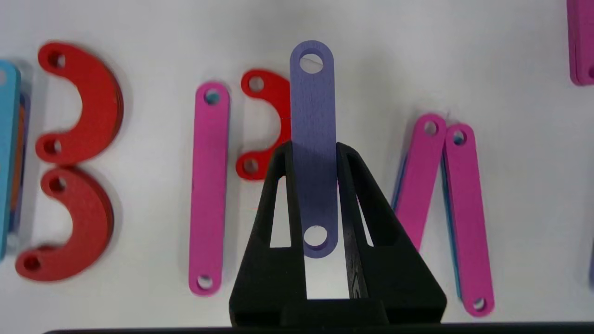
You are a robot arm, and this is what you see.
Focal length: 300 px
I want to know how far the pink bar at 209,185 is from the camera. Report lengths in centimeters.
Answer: 18.0 cm.
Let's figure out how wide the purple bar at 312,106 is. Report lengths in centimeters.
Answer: 1.7 cm.
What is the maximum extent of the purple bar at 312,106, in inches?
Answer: 3.4 in.
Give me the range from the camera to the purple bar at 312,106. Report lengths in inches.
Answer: 4.7 in.
